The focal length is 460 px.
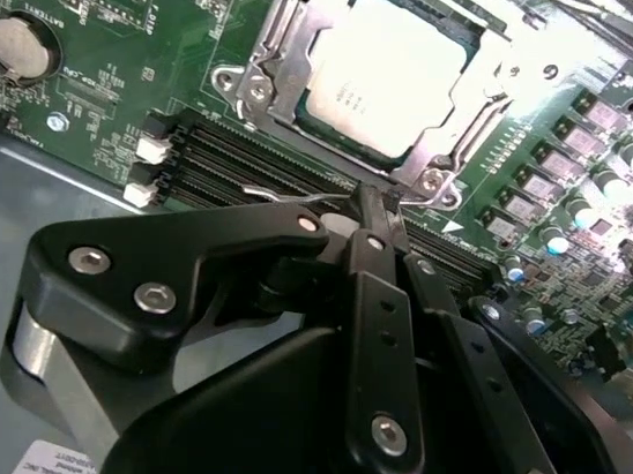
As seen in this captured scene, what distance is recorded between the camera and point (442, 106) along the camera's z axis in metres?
0.15

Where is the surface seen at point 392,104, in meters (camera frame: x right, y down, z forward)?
(0.025, -0.044, 0.151)

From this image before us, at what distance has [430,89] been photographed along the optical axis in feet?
0.48

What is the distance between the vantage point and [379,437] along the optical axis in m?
0.06

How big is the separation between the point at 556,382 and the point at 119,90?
16.7cm

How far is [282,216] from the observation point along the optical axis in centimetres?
11.0

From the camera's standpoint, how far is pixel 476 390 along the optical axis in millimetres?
78

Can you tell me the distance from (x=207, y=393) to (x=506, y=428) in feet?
0.16

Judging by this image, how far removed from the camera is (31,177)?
0.584 feet

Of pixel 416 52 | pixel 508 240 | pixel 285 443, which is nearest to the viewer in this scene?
pixel 285 443

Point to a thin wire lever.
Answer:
[274, 194]

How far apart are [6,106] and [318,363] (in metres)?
0.17

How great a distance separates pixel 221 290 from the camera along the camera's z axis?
0.10m

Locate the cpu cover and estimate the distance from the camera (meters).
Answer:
[489,81], 0.146 meters

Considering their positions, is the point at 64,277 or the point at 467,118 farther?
the point at 467,118

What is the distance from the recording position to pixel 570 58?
5.65 inches

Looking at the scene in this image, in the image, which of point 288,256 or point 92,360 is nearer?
point 92,360

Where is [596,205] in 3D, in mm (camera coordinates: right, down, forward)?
(108, -12, 171)

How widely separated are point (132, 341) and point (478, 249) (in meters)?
0.15
